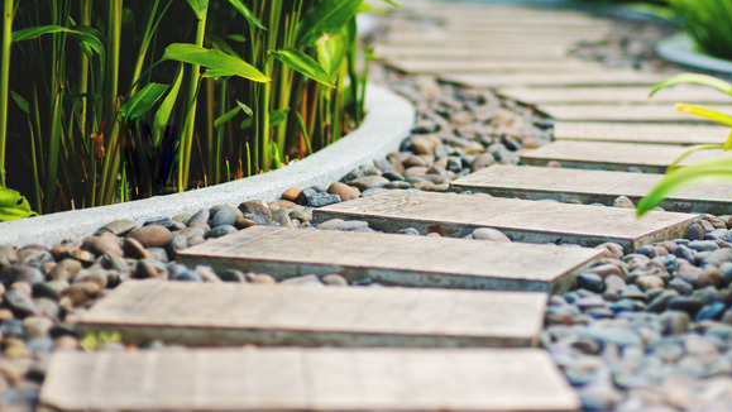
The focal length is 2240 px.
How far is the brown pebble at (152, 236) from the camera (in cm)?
342.9
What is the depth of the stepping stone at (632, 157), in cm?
412.9
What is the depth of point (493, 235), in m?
3.493
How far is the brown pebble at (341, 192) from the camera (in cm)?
378.0
